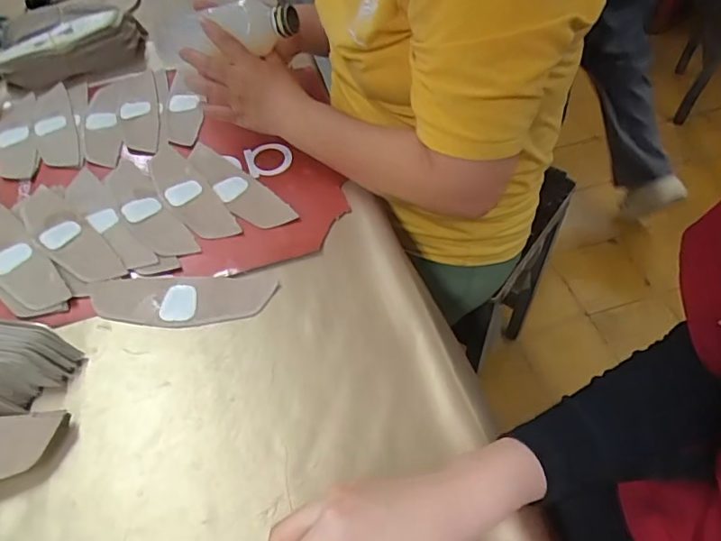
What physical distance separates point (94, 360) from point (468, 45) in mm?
414

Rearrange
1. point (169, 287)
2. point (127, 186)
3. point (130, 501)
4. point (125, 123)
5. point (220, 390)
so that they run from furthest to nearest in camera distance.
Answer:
1. point (125, 123)
2. point (127, 186)
3. point (169, 287)
4. point (220, 390)
5. point (130, 501)

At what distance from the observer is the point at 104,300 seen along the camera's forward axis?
501mm

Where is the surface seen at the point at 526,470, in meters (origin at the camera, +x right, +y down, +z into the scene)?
(0.108, 0.130, 0.342)

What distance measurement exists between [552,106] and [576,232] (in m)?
0.982

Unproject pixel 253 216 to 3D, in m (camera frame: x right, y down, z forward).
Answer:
(-0.114, -0.057, 0.564)

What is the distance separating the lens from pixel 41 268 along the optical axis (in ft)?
1.711

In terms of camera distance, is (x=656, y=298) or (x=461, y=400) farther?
(x=656, y=298)

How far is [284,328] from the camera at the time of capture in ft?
1.575

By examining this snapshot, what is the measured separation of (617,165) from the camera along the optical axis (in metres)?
1.275

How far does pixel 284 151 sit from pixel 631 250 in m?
1.148

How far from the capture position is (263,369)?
45.3cm

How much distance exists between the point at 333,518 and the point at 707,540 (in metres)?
0.267

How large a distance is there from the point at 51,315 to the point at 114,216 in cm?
12.4

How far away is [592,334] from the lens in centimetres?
125.0

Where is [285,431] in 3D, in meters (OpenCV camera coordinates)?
(-0.060, 0.129, 0.422)

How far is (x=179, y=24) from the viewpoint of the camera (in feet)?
1.943

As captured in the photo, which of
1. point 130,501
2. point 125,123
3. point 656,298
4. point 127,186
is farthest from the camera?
point 656,298

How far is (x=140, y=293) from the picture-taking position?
1.660 ft

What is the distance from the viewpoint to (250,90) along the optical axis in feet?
1.854

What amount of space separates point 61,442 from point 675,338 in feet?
1.630

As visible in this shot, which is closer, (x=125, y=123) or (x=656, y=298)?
(x=125, y=123)

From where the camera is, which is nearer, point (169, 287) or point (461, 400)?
point (461, 400)
